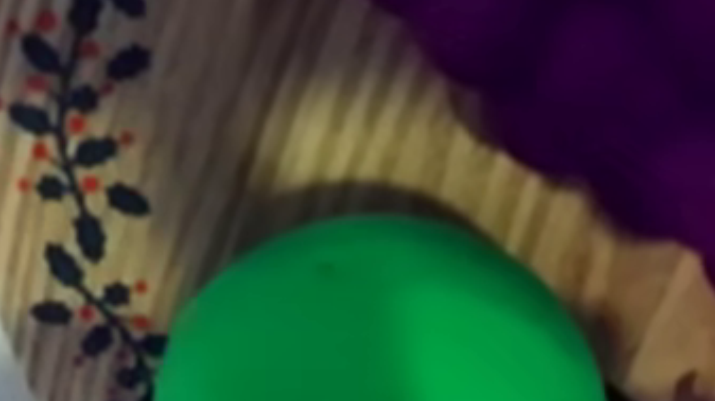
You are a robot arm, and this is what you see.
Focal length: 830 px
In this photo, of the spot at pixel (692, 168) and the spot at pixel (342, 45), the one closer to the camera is the spot at pixel (692, 168).
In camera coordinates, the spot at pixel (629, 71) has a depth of 3.5in.
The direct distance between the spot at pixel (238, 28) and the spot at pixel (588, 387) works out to 2.9in.
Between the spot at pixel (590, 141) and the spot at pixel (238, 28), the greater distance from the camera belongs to the spot at pixel (238, 28).
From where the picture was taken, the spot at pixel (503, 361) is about 3.9in away.
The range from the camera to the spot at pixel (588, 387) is 4.2in.
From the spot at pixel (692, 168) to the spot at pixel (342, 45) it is 2.4in.
